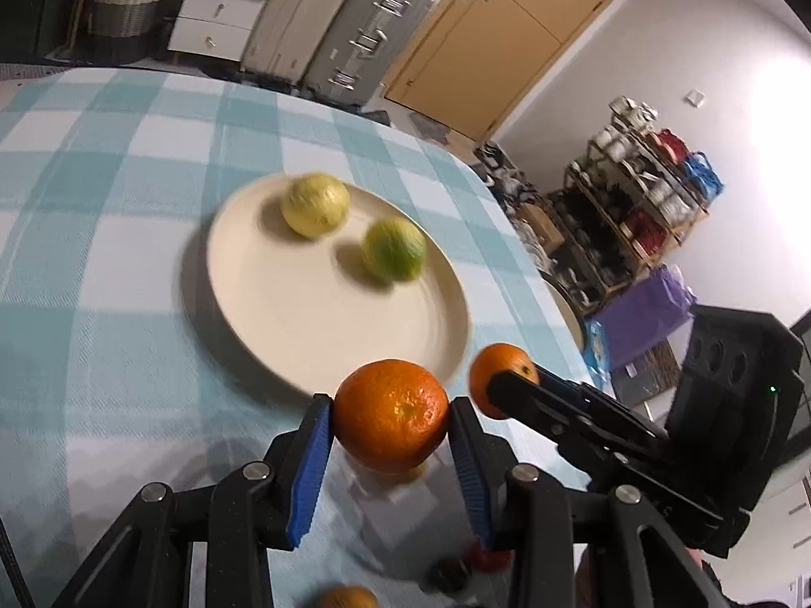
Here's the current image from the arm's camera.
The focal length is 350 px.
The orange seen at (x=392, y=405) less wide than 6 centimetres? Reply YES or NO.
YES
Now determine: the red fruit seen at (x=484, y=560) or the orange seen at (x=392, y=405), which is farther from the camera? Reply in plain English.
In terms of distance to the camera, between the red fruit seen at (x=484, y=560) and the orange seen at (x=392, y=405) the larger belongs to the red fruit.
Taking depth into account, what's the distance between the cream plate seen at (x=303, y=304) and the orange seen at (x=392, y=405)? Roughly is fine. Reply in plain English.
distance from the cream plate seen at (x=303, y=304) to the orange seen at (x=392, y=405) is roughly 14 centimetres
